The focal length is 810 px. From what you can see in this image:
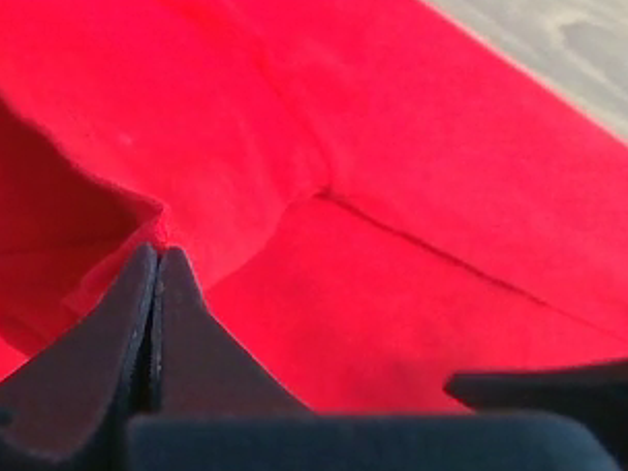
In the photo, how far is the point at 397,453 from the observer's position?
0.03m

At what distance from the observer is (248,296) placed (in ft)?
1.11

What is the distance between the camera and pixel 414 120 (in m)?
0.39

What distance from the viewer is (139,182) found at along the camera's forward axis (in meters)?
0.28

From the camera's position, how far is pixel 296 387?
36.2 cm

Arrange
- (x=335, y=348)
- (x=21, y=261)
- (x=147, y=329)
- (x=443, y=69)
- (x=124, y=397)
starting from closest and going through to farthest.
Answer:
(x=124, y=397)
(x=147, y=329)
(x=21, y=261)
(x=335, y=348)
(x=443, y=69)

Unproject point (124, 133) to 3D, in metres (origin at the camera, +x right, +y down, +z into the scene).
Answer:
(-0.068, -0.037, 0.283)

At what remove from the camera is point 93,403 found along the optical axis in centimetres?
7.6

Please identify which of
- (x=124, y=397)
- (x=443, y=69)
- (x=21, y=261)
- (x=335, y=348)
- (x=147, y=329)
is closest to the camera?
(x=124, y=397)

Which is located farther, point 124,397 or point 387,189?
point 387,189

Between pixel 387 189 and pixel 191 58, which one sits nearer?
pixel 191 58

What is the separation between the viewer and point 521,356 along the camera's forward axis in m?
0.46

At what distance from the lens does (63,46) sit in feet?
0.88

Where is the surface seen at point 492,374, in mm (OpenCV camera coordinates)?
(72, 57, 355)

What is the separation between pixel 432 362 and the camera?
418mm

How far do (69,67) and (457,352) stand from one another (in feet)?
0.83

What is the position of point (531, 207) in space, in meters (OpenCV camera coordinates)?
(0.116, -0.016, 0.460)

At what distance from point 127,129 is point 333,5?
0.400 ft

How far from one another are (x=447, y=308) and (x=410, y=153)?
83 millimetres

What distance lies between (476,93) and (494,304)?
0.11 m

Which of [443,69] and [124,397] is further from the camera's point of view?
[443,69]

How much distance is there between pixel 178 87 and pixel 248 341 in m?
0.11
